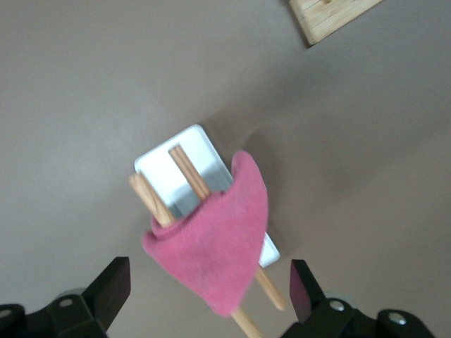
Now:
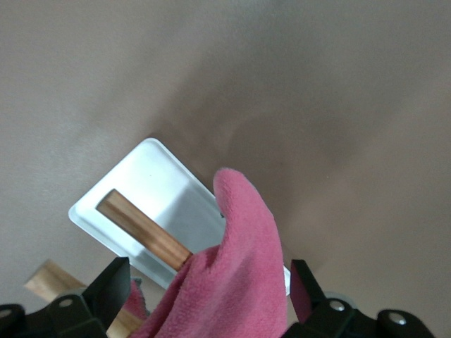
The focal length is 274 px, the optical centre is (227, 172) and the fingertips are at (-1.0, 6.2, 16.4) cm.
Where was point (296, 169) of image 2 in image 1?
[291, 167]
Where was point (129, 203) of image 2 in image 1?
[184, 154]
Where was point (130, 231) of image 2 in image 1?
[182, 168]
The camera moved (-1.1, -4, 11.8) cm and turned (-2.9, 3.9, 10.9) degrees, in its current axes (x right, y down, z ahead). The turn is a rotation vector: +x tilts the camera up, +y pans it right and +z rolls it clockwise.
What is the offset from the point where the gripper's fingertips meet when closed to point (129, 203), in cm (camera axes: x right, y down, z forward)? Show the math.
In image 1: (184, 154)
Lens distortion: small
With the camera's turn undone = (184, 154) rotated by (2.9, -3.9, -10.9) degrees = (161, 150)
Shift in y = 150 − 203 = -53 px
Pixels from centre = 150 − 172 = -22 px
Depth = (focal length × move down − pixels from centre × move ahead) ÷ shift = (274 × (-4) − (-22) × 11.8) ÷ (-53) = (-1096 − (-259.6)) ÷ (-53) = -836.4 ÷ (-53) = 15.8 cm
Right of the camera = (x − centre x) × depth ÷ focal length = (129 − 227) × 15.8 ÷ 274 = -5.7 cm
Down from the camera = (y − centre y) × depth ÷ focal length = (203 − 172) × 15.8 ÷ 274 = 1.8 cm
Offset = (right, down, depth) − fingertips = (-5.7, 1.8, 15.8) − (-1.0, 6.2, 16.4) = (-4.7, -4.4, -0.6) cm
If I closed now, would that point be between the fingertips? no
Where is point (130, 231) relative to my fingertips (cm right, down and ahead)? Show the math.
In image 1: (182, 168)
Lens distortion: small
With the camera's turn undone = (182, 168) rotated by (2.9, -3.9, -10.9) degrees = (161, 165)
Shift in y = 165 − 231 = -66 px
Pixels from centre = 165 − 172 = -7 px
Depth = (focal length × move down − pixels from centre × move ahead) ÷ shift = (274 × (-4) − (-7) × 11.8) ÷ (-66) = (-1096 − (-82.6)) ÷ (-66) = -1013.4 ÷ (-66) = 15.4 cm
Right of the camera = (x − centre x) × depth ÷ focal length = (130 − 227) × 15.4 ÷ 274 = -5.5 cm
Down from the camera = (y − centre y) × depth ÷ focal length = (231 − 172) × 15.4 ÷ 274 = 3.3 cm
Offset = (right, down, depth) − fingertips = (-5.5, 3.3, 15.4) − (-1.0, 6.2, 16.4) = (-4.5, -2.9, -1.0) cm
If I closed now, would that point be between the fingertips? no
